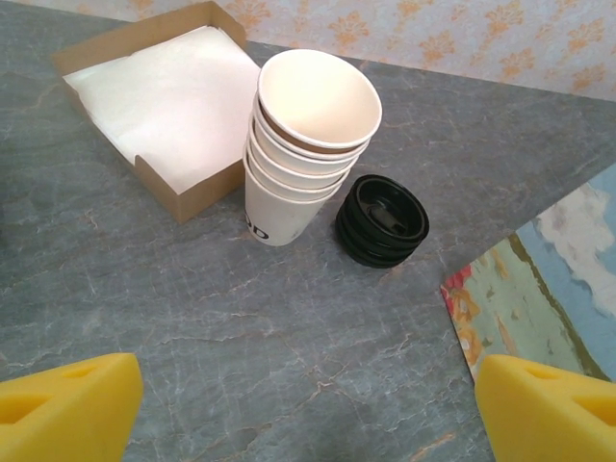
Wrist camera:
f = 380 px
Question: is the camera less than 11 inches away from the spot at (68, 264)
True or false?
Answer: False

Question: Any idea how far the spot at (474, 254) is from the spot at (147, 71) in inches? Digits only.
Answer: 17.3

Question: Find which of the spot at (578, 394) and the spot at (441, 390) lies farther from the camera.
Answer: spot at (441, 390)

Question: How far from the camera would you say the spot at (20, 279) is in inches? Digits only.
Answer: 12.9

